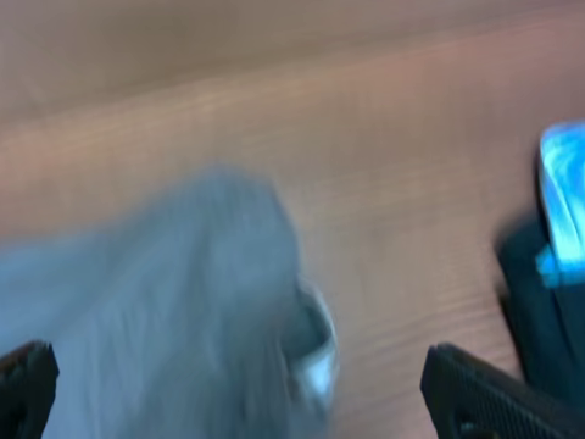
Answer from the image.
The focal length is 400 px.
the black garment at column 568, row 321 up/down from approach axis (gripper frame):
Down: 103 mm.
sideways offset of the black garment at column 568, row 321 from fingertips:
Right: 222 mm.
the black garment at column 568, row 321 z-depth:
265 mm.
